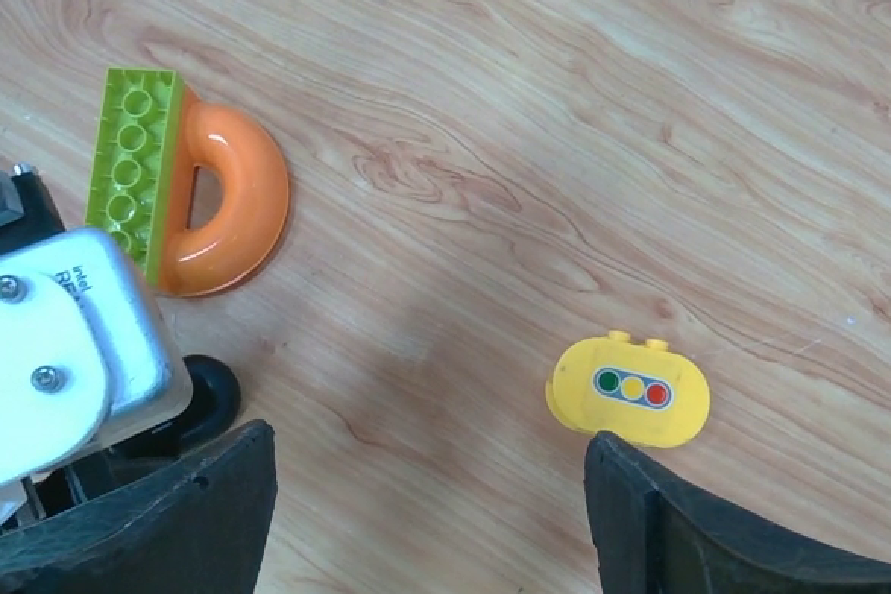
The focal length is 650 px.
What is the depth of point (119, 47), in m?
0.324
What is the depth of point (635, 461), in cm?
11.7
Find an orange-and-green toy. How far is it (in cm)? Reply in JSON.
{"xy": [169, 135], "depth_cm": 28.5}
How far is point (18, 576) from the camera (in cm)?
6.7
